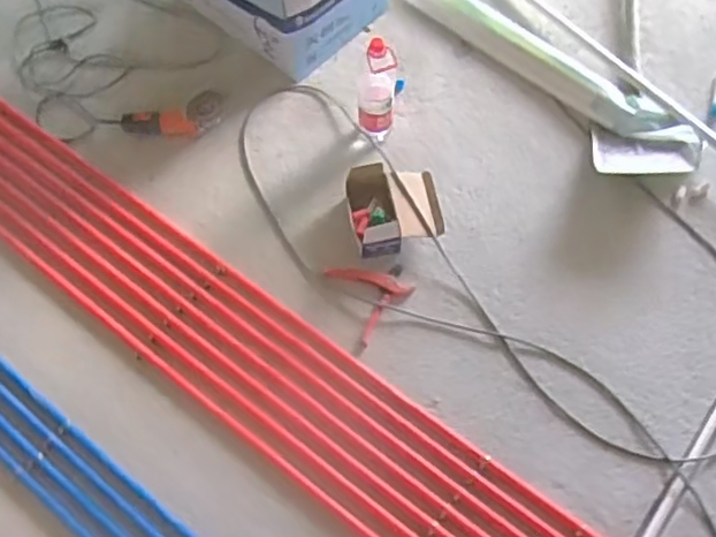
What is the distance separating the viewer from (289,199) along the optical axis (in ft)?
5.806

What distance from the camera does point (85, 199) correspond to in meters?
1.831

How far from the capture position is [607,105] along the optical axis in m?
1.822

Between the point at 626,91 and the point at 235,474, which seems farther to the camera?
the point at 626,91

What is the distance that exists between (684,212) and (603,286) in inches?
11.58

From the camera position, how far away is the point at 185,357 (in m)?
1.600

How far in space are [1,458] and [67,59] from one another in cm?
110.6

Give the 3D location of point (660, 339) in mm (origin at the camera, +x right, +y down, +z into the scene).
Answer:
(661, 155, 1587)

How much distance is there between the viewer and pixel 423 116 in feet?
6.146

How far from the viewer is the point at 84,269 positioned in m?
1.748

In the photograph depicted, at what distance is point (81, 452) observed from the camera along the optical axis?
59.88 inches

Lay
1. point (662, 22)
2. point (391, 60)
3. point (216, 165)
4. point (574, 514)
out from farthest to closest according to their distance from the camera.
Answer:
point (662, 22) > point (216, 165) > point (391, 60) > point (574, 514)

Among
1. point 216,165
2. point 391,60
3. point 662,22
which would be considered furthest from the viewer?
point 662,22

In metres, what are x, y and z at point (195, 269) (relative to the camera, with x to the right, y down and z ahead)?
(-0.387, 0.001, 1.723)

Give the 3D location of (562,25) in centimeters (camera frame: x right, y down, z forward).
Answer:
(56.4, -66.9, 200.2)

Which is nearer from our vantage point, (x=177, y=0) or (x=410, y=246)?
(x=410, y=246)

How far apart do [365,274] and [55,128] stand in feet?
3.091

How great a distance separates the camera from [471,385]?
153.6 centimetres

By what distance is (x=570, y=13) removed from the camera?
80.03 inches

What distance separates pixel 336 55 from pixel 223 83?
1.055 ft

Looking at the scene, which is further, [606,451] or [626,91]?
[626,91]

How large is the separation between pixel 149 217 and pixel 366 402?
0.734 metres

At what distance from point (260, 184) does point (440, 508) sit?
87.3 cm
